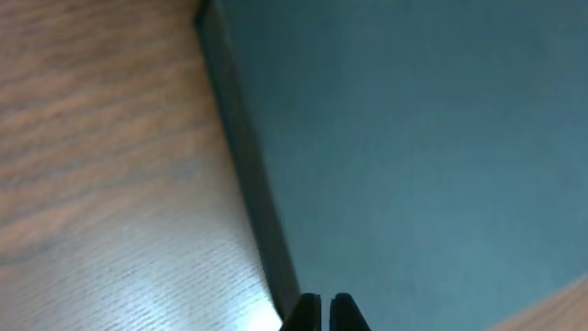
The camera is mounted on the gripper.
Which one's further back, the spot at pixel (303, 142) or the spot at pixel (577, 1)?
The spot at pixel (577, 1), by depth.

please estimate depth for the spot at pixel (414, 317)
0.172 m or so.

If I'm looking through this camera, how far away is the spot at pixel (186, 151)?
The camera is 0.222 m from the spot at pixel (186, 151).

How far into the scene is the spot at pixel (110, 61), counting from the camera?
The camera is 0.206 m from the spot at pixel (110, 61).

